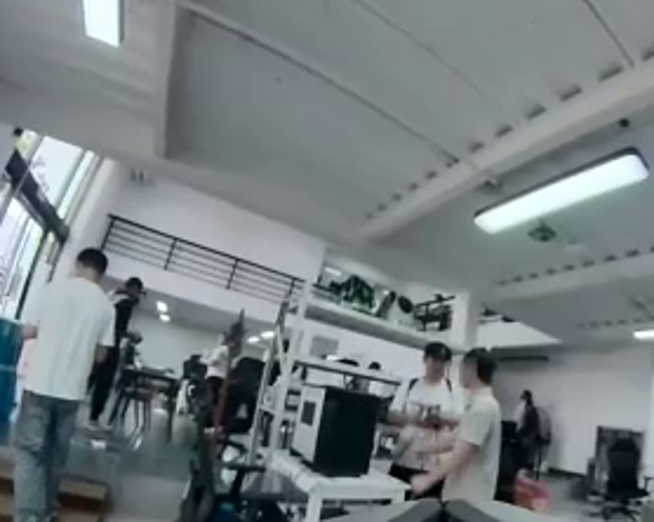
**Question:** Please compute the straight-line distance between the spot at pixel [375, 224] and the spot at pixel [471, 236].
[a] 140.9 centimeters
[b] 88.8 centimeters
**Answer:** [b]

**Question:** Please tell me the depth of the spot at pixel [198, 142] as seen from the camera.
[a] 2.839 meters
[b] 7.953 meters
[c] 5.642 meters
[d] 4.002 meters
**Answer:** [a]

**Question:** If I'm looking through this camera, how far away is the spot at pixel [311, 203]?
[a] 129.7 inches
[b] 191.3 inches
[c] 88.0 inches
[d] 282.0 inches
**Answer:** [a]

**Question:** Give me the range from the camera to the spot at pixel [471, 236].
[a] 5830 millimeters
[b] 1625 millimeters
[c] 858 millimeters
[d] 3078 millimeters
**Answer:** [d]

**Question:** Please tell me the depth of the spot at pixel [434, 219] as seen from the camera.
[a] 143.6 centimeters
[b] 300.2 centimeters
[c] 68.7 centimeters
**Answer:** [b]

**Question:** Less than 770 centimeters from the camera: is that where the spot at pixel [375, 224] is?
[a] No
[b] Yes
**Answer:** [b]

